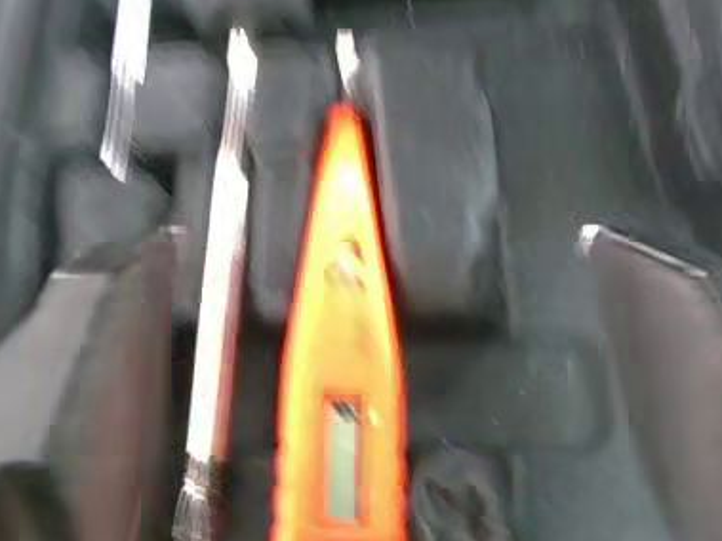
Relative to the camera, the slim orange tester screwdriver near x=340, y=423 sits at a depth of 0.10 metres.
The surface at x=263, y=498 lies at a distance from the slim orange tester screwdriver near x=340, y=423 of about 0.02 metres.
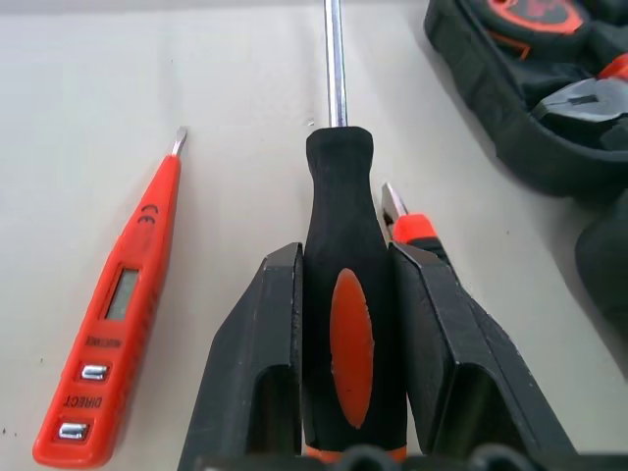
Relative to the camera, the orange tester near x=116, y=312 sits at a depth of 0.11 metres.
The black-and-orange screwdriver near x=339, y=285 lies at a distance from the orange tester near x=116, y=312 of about 0.07 metres.
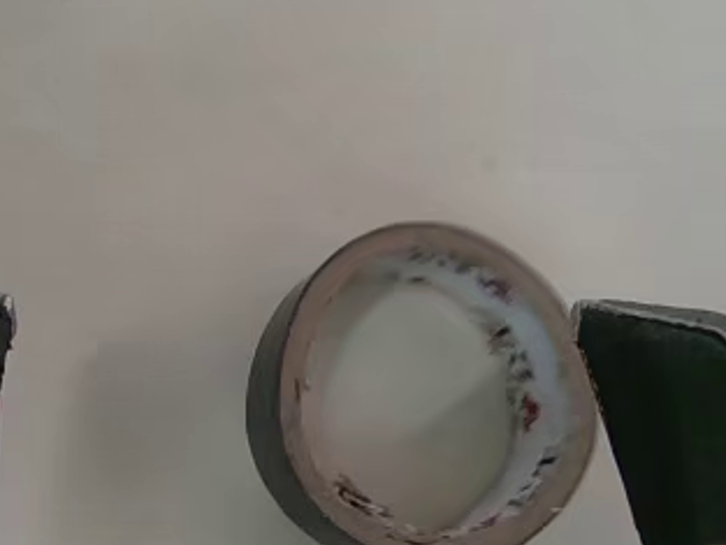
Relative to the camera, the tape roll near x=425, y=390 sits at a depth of 0.15 metres.
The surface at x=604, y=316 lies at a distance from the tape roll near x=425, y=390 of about 0.05 metres.
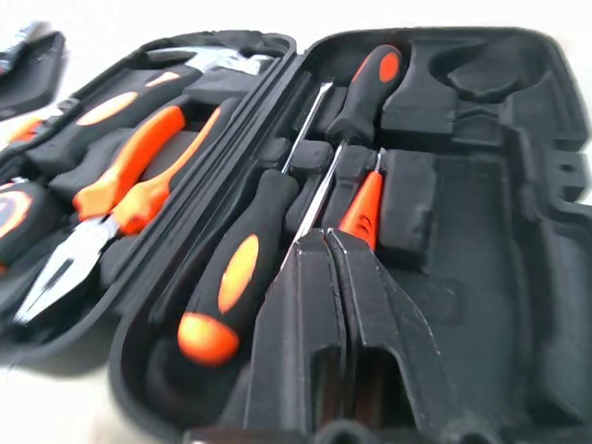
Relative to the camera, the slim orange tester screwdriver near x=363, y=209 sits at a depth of 0.15 metres.
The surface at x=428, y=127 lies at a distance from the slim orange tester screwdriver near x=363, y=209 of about 0.07 metres.
